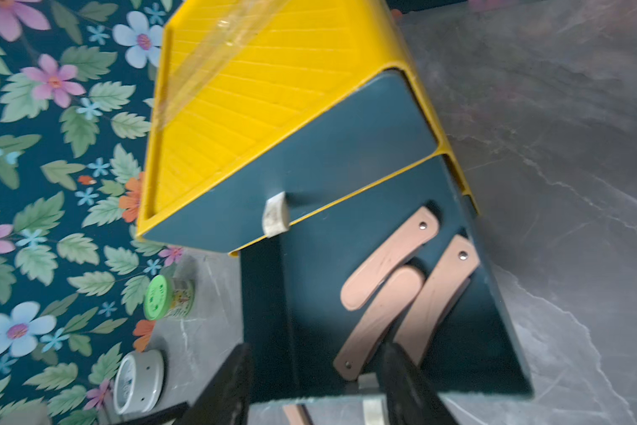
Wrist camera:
What's the actual width across the green-lidded jar (metres)? Round it. Answer: 0.08 meters.
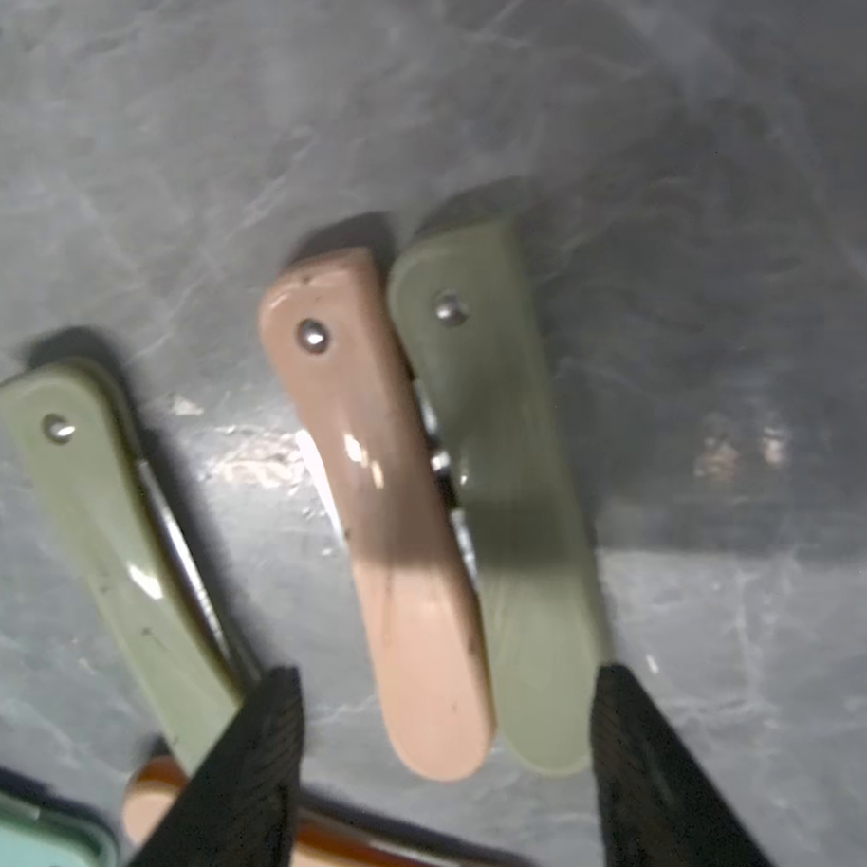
What's the actual width across the green knife seen at [459, 288] (metres)? Round it. Answer: 0.02 meters.
